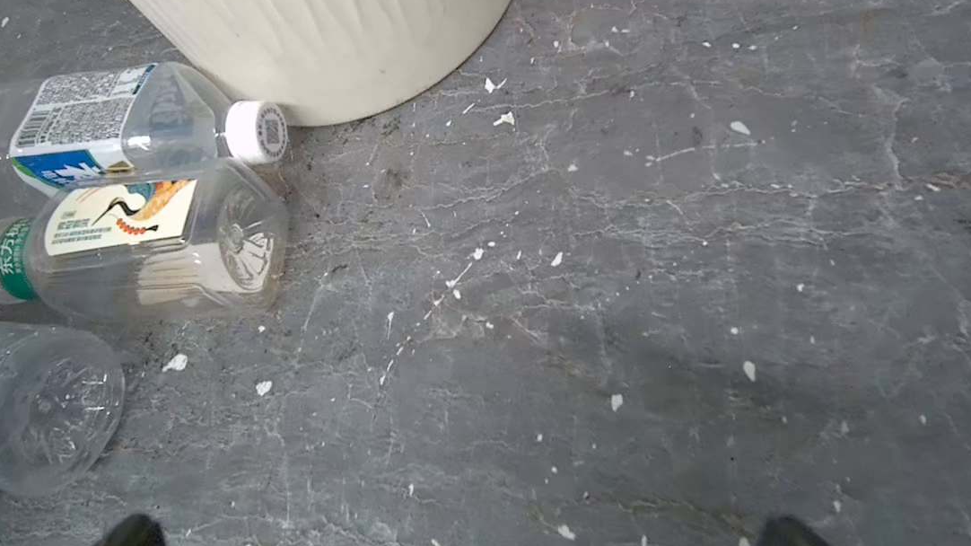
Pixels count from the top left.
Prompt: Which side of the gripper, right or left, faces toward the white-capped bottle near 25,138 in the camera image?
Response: Left

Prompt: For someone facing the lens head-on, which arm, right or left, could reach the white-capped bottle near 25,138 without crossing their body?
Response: Right

